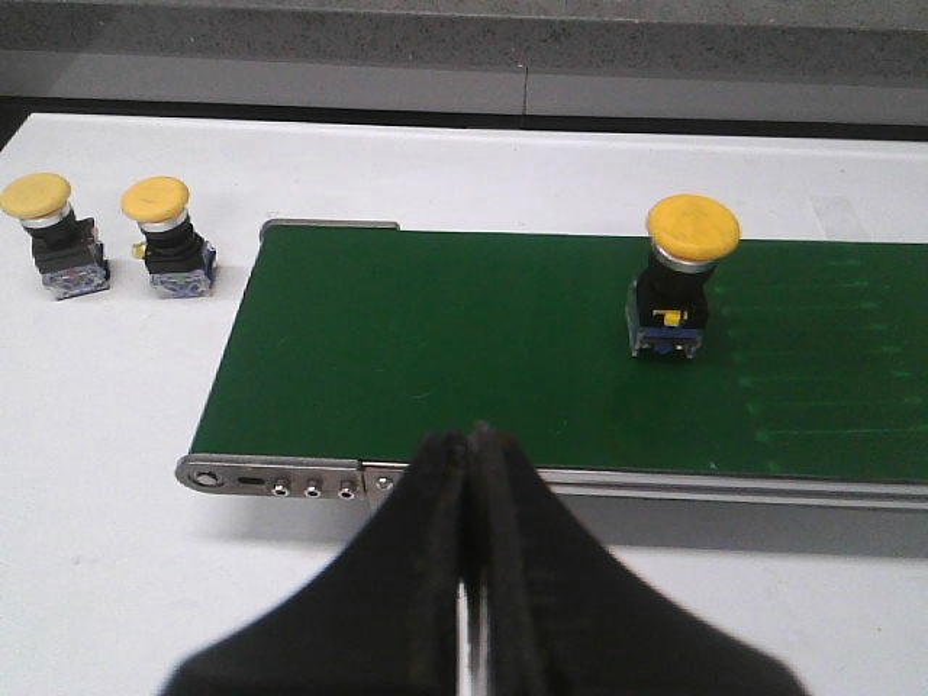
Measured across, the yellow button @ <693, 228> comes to 3.8 cm.
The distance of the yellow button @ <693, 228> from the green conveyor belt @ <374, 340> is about 15.9 cm.
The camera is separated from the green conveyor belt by 35.3 cm.
